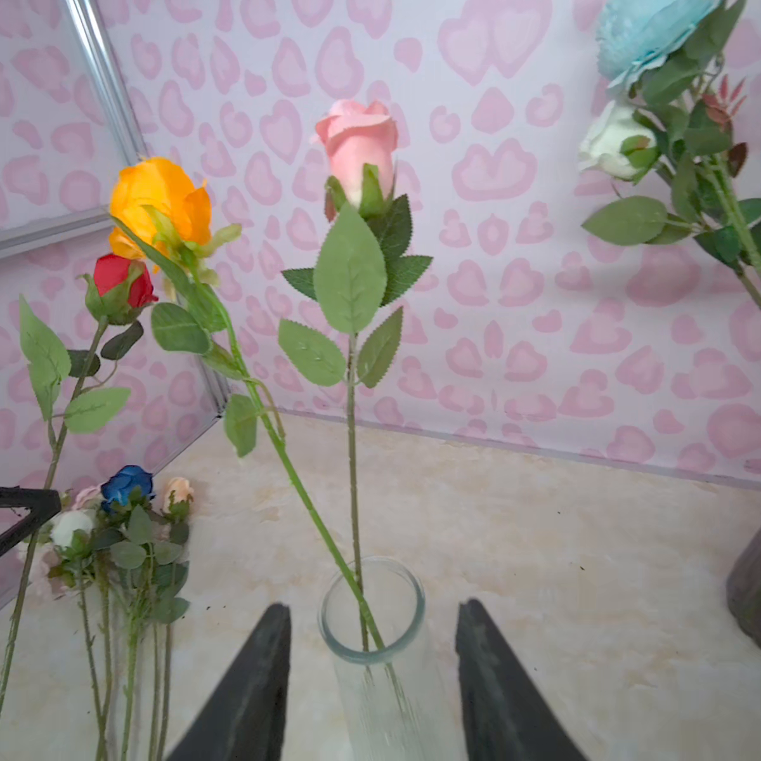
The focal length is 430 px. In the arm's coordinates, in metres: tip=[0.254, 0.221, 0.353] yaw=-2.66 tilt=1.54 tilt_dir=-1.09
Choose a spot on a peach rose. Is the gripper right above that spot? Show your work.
Peach rose: at (359, 133)
Spot straight below the gripper: below the image
Error right in the image ≈ 0.014 m
Error up in the image ≈ 0.208 m
Image right, in the arm's axes = (cos(yaw), sin(yaw)) = (cos(-2.66), sin(-2.66)) = (-0.886, -0.463)
Image up, in the arm's axes = (-sin(yaw), cos(yaw)) = (0.463, -0.886)
Move = error right * image right + error up * image up = 0.014 * (-0.886, -0.463) + 0.208 * (0.463, -0.886) = (0.084, -0.191) m
Target = tip + move = (0.254, 0.221) + (0.084, -0.191) = (0.338, 0.030) m
Length of the move = sqrt(0.084^2 + (-0.191)^2) = 0.209 m
Lined up (within 0.02 m)? 0.209 >= 0.02, so no
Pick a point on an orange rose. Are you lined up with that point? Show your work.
Orange rose: at (152, 183)
Spot straight below the gripper: below the image
Error right in the image ≈ -0.119 m
Error up in the image ≈ 0.234 m
Image right, in the arm's axes = (cos(yaw), sin(yaw)) = (cos(-2.66), sin(-2.66)) = (-0.886, -0.463)
Image up, in the arm's axes = (-sin(yaw), cos(yaw)) = (0.463, -0.886)
Move = error right * image right + error up * image up = -0.119 * (-0.886, -0.463) + 0.234 * (0.463, -0.886) = (0.214, -0.152) m
Target = tip + move = (0.254, 0.221) + (0.214, -0.152) = (0.468, 0.069) m
Length of the move = sqrt(0.214^2 + (-0.152)^2) = 0.262 m
Lined up (within 0.02 m)? 0.262 >= 0.02, so no
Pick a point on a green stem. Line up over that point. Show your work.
Green stem: at (723, 186)
Spot straight below the gripper: below the image
Error right in the image ≈ 0.272 m
Error up in the image ≈ 0.278 m
Image right, in the arm's axes = (cos(yaw), sin(yaw)) = (cos(-2.66), sin(-2.66)) = (-0.886, -0.463)
Image up, in the arm's axes = (-sin(yaw), cos(yaw)) = (0.463, -0.886)
Move = error right * image right + error up * image up = 0.272 * (-0.886, -0.463) + 0.278 * (0.463, -0.886) = (-0.112, -0.372) m
Target = tip + move = (0.254, 0.221) + (-0.112, -0.372) = (0.142, -0.151) m
Length of the move = sqrt((-0.112)^2 + (-0.372)^2) = 0.388 m
Lined up already (within 0.02 m)? 0.388 >= 0.02, so no
